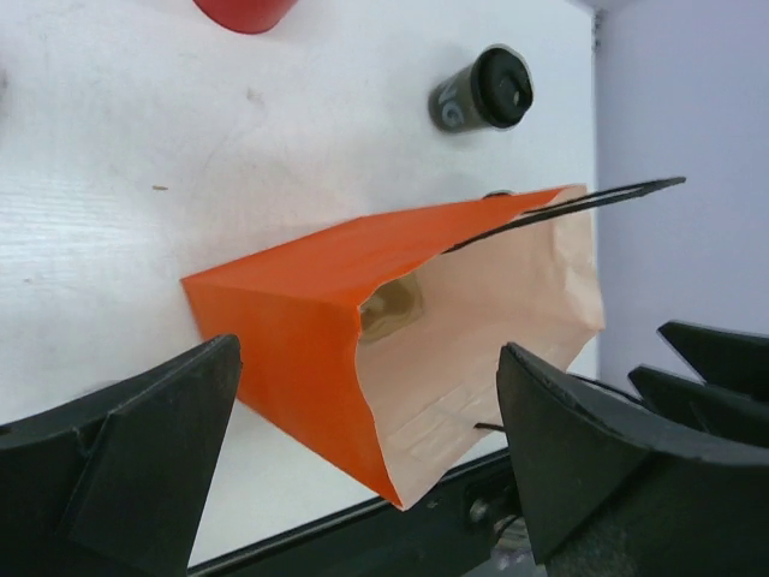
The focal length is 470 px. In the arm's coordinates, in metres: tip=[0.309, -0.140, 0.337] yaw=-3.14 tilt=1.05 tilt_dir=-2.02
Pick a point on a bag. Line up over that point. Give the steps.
Bag: at (397, 337)
Spot straight below the gripper: (155, 314)
Error right in the picture ≈ 0.199 m
Error up in the picture ≈ -0.021 m
Picture right, in the arm's axes = (cos(yaw), sin(yaw)) = (cos(-3.14), sin(-3.14)) = (-1.000, -0.002)
Picture up, in the arm's axes = (-sin(yaw), cos(yaw)) = (0.002, -1.000)
Move = error right × picture right + error up × picture up = 0.199 × (-1.000, -0.002) + (-0.021) × (0.002, -1.000) = (-0.199, 0.021) m
Goal = tip + move = (0.309, -0.140) + (-0.199, 0.021) = (0.110, -0.119) m
Distance to move = √((-0.199)² + 0.021²) = 0.200 m
Lined up before moving (within 0.02 m)? 0.200 ≥ 0.02, so no
